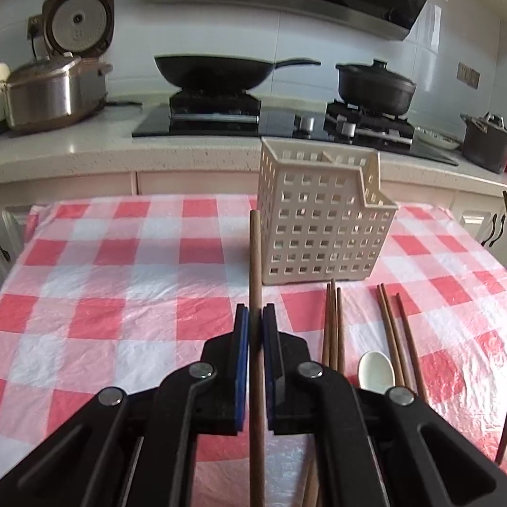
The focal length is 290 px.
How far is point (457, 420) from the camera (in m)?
0.19
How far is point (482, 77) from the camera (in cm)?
100.1
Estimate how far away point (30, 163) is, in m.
0.39
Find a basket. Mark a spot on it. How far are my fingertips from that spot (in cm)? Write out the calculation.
Where the fingertips would meet: pixel (255, 318), depth ≈ 13.1 cm
Basket: pixel (327, 215), depth ≈ 29.1 cm
Forward = object depth - fingertip depth = 29.1 - 13.1 = 16.0 cm
Right of the fingertips ≈ 7.2 cm
Down from the fingertips ≈ -6.2 cm
Total distance = √(forward² + right² + down²) = √(16.0² + 7.2² + (-6.2)²) = 18.6 cm
